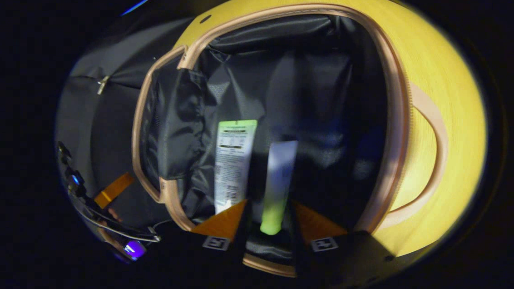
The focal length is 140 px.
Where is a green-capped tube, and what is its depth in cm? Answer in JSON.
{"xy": [278, 187], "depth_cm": 12.0}
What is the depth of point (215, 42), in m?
0.153
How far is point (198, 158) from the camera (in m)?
0.195
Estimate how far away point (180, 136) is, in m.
0.167
